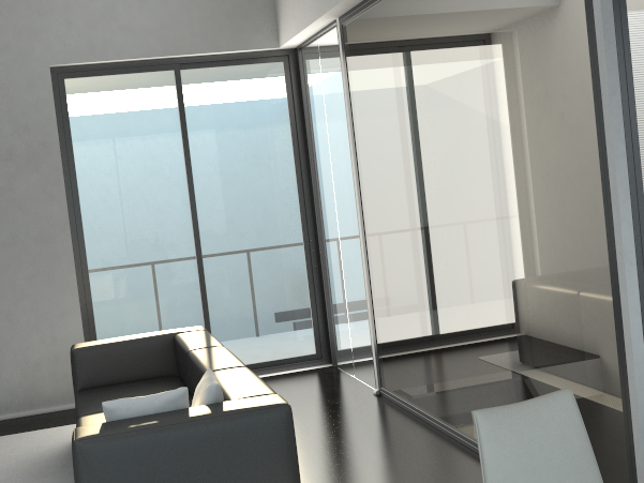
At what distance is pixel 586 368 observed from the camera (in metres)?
3.98

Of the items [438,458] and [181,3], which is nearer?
[438,458]

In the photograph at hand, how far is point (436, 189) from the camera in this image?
5328 millimetres

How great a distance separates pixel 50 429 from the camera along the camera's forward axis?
6821mm

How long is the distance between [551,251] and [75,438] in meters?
2.16

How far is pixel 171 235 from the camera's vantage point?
7778 mm

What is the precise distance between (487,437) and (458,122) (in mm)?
2775

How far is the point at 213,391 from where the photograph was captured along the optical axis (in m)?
4.19

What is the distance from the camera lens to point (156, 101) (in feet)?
25.3

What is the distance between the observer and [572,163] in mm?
3882

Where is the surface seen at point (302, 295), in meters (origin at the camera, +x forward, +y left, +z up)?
(8.11, 0.17, -0.46)

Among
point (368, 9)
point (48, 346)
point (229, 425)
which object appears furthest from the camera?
point (48, 346)

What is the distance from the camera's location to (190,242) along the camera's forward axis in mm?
7820

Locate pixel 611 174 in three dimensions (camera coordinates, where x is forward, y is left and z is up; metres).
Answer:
(3.61, -1.09, 0.26)

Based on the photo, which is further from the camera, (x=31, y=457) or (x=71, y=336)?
(x=71, y=336)

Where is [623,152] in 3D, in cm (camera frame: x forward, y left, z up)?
(358, -113, 33)

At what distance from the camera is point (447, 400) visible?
5579 millimetres

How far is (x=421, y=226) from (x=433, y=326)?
595 mm

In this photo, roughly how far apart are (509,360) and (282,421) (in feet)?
4.23

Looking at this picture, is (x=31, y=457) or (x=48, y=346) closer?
(x=31, y=457)

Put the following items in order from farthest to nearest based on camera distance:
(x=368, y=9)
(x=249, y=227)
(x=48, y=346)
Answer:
(x=249, y=227) > (x=48, y=346) > (x=368, y=9)

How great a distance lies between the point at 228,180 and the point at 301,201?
65 centimetres

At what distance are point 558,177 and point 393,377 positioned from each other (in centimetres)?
282
